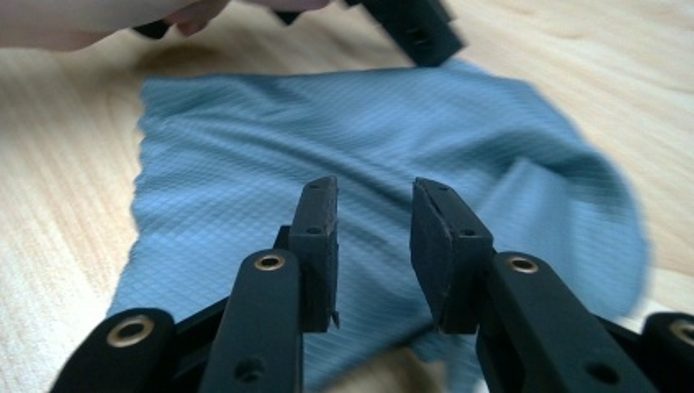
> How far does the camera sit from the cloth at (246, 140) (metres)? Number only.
0.160
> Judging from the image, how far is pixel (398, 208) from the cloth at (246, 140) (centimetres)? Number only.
7.6
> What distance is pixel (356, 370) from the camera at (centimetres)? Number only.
11.3
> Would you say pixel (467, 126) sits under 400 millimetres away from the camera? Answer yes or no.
Yes
